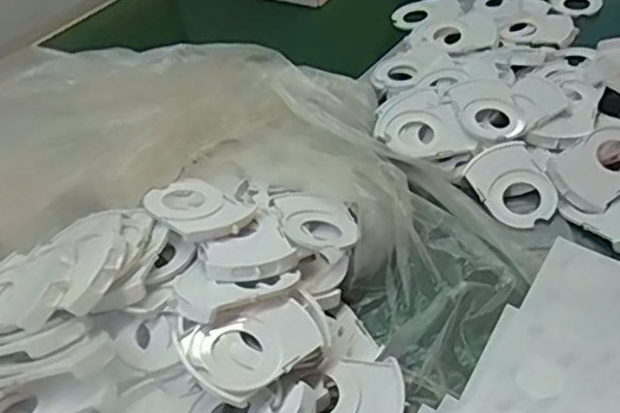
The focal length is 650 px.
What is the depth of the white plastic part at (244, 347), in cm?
38.7
